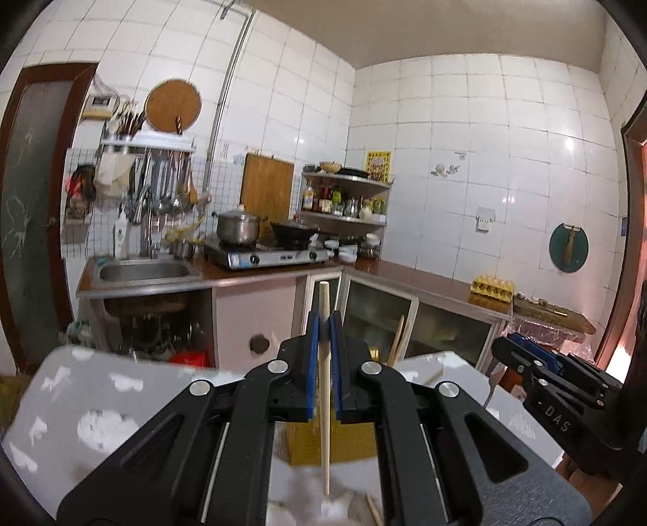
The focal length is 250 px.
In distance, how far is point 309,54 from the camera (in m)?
1.685

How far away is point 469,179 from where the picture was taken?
1573 mm

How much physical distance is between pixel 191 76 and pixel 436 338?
2.209m

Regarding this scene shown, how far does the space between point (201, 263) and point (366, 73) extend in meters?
2.408

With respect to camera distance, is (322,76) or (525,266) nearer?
(525,266)

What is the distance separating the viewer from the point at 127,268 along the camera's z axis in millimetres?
929

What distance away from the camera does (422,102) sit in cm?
173.9

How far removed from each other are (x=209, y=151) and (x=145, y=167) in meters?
0.442

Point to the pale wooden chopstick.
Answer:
[324, 388]

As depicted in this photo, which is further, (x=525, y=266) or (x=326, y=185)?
(x=326, y=185)

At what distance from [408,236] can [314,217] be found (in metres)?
0.801

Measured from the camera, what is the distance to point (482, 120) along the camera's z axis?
4.690 ft

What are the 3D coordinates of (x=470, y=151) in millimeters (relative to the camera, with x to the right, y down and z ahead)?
(1118, -809, 1540)

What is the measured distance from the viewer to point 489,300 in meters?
1.221

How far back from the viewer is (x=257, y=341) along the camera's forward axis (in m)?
1.335

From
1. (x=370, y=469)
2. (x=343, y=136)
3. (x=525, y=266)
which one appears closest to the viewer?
(x=370, y=469)

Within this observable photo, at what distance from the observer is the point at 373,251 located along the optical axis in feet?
6.744

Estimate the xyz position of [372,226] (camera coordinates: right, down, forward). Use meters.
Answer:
(0.424, -0.271, 2.145)
